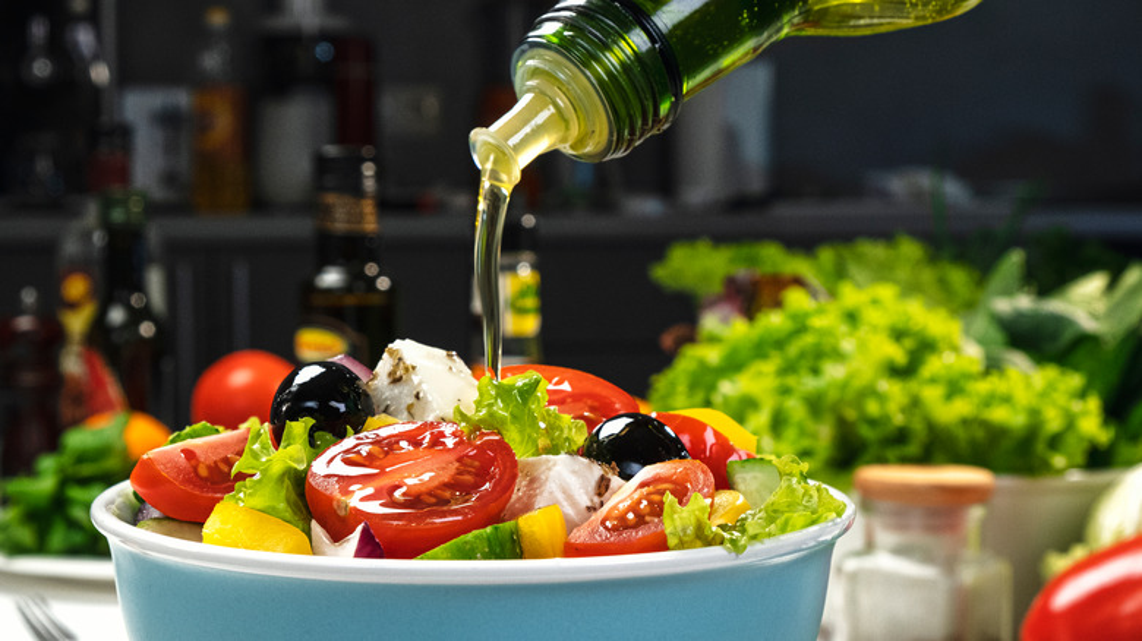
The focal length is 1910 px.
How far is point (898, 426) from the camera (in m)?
0.749
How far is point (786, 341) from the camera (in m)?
0.810
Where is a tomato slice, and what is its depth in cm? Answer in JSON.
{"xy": [412, 485], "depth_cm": 46.4}
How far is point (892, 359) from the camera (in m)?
0.767
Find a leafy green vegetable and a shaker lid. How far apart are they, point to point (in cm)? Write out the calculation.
Leafy green vegetable: at (882, 390), depth ≈ 74.9 cm
Shaker lid: at (924, 483), depth ≈ 65.4 cm
Gap in the image plane ≈ 2.9 cm
Depth gap = 74.9 − 65.4 = 9.5 cm
Total distance = √(gap in the image plane² + depth gap²) = √(2.9² + 9.5²) = 9.9 cm
